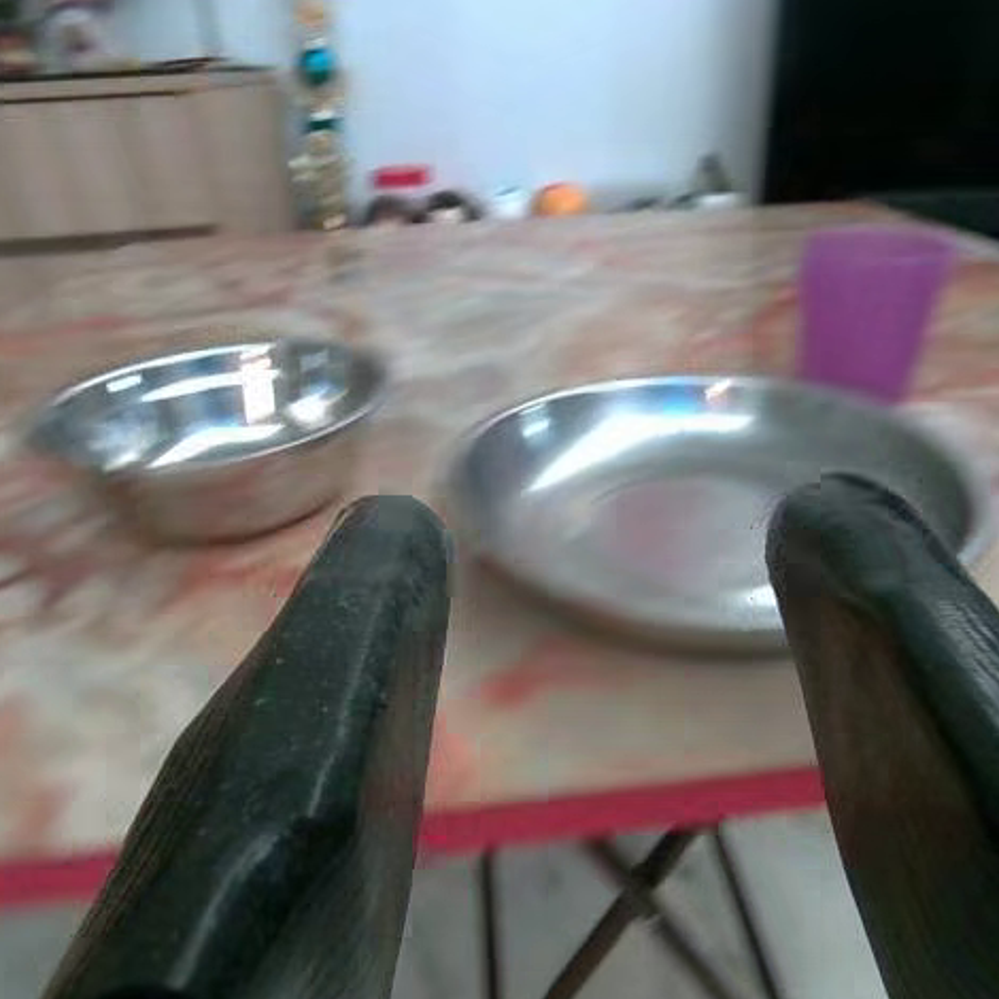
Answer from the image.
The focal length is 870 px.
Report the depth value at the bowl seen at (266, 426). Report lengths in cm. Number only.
39.6

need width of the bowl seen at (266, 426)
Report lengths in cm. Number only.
10.5

